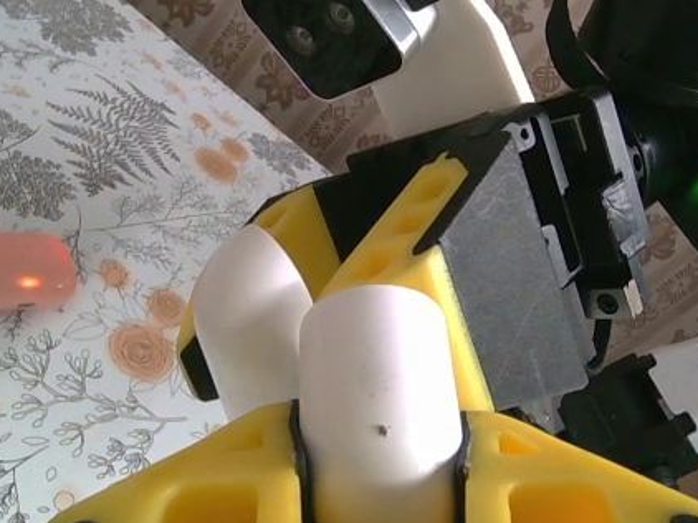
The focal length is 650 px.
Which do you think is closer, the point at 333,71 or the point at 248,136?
the point at 333,71

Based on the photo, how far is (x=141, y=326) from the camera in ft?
1.279

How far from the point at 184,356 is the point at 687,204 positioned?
195 millimetres

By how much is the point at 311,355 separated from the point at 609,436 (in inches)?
15.63

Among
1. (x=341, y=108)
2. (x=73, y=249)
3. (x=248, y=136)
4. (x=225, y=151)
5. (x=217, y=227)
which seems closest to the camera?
(x=73, y=249)

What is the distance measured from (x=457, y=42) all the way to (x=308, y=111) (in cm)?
56.9

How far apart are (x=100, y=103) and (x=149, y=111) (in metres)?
0.045

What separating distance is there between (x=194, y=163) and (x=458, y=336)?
446 millimetres

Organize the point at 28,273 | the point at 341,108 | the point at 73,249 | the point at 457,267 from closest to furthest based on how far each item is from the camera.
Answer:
the point at 457,267 → the point at 28,273 → the point at 73,249 → the point at 341,108

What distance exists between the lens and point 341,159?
742 millimetres

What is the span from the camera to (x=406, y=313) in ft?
0.284

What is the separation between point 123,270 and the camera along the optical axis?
41.0cm

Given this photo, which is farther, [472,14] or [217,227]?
[217,227]

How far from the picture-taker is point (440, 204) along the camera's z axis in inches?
5.17

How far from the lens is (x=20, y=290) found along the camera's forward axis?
332 millimetres

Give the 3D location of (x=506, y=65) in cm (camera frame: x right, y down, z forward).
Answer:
(4.3, -5.3, 17.0)

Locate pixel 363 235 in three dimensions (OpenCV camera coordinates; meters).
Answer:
(0.004, -0.008, 0.195)

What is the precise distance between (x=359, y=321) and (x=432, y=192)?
2.36 inches

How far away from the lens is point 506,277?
13.2cm

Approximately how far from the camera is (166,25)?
2.340ft

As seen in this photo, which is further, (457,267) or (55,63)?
(55,63)

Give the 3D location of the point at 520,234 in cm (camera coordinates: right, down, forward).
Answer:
(3.6, -0.6, 13.5)

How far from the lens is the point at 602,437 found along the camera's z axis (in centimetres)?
43.1
